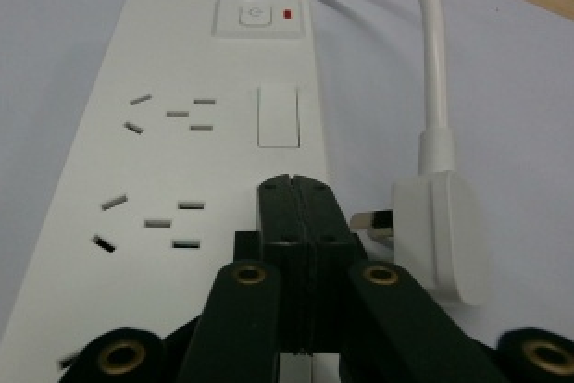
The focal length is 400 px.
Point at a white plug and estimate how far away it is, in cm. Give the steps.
Position in the image: (441, 252)
Opposite edges: (432, 172), (446, 303)
Size in pixels = sqrt((446 - 432)^2 + (303 - 172)^2) = 132 px
Actual size ≈ 3.4 cm
Depth = focal length * actual size / size in pixels = 400 * 3.4 / 132 = 10.3 cm
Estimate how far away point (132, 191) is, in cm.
12.4
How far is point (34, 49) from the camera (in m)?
0.204
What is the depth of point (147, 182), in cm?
12.6
